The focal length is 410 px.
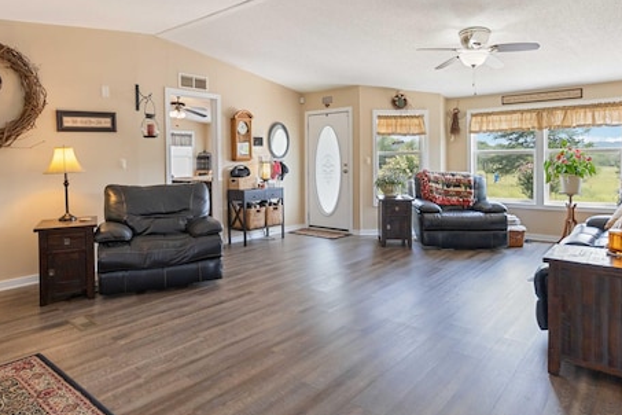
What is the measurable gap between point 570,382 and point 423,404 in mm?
846

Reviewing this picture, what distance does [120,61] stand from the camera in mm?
4647

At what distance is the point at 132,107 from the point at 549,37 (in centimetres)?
458

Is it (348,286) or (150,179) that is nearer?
(348,286)

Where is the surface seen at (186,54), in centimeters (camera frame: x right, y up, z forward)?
(-164, 202, 527)

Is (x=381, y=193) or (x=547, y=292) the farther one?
(x=381, y=193)

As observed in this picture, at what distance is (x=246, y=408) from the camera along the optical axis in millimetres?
2065

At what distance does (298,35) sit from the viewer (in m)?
4.50

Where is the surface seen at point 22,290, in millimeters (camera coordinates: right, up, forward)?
(-2792, -795, 4028)

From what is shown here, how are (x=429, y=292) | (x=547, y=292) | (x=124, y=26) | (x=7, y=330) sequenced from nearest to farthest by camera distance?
(x=547, y=292)
(x=7, y=330)
(x=429, y=292)
(x=124, y=26)

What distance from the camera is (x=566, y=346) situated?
2.31m

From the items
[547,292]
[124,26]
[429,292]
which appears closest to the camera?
[547,292]

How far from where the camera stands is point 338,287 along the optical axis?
3.91 metres

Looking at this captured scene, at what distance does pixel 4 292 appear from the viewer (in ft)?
13.1

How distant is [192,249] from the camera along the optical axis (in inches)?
153

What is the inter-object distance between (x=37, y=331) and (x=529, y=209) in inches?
246

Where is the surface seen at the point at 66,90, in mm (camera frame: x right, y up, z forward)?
(-2607, 1256, 4294)

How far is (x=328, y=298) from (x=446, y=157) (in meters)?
4.31

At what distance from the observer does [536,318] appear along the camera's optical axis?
301 cm

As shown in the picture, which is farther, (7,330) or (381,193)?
(381,193)

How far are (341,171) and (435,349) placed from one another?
173 inches

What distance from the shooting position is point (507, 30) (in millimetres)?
3890

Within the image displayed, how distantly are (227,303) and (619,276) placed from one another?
8.85 feet
